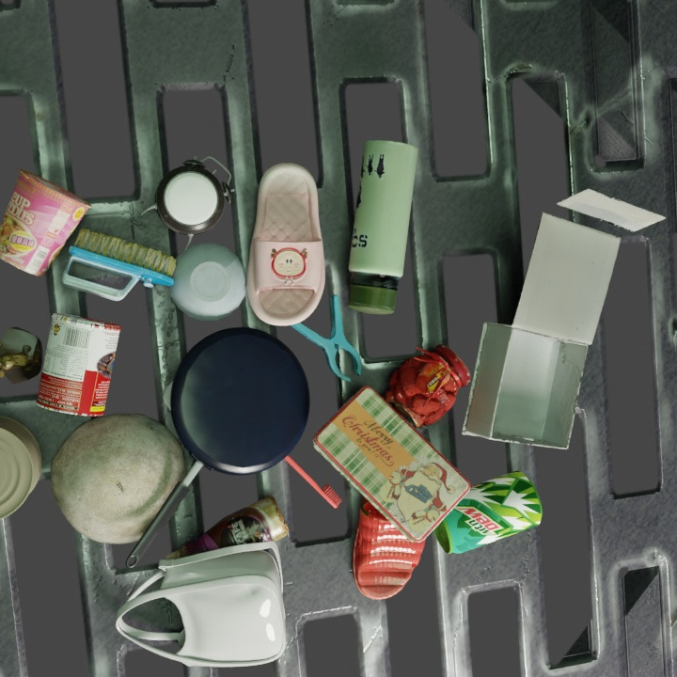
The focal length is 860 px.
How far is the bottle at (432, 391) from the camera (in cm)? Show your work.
Opposite edges: (400, 411), (457, 354)
Physical span across the view ~ 11.2 cm
Span in the image = sqrt((457 - 400)**2 + (411 - 354)**2) = 81 px
Distance = focal length * physical span / span in the image = 860 * 11.2 / 81 = 118.9 cm
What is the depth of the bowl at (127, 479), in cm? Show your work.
Opposite edges: (50, 470), (186, 470)
Physical span across the view ~ 17.8 cm
Span in the image = 186 - 50 = 136 px
Distance = focal length * physical span / span in the image = 860 * 17.8 / 136 = 112.6 cm
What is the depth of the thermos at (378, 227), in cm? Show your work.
Opposite edges: (391, 140), (371, 313)
Physical span across the view ~ 24.0 cm
Span in the image = sqrt((391 - 371)**2 + (313 - 140)**2) = 174 px
Distance = focal length * physical span / span in the image = 860 * 24.0 / 174 = 118.6 cm
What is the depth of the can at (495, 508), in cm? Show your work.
Opposite edges: (434, 533), (539, 496)
Physical span across the view ~ 16.0 cm
Span in the image = sqrt((539 - 434)**2 + (533 - 496)**2) = 111 px
Distance = focal length * physical span / span in the image = 860 * 16.0 / 111 = 124.0 cm
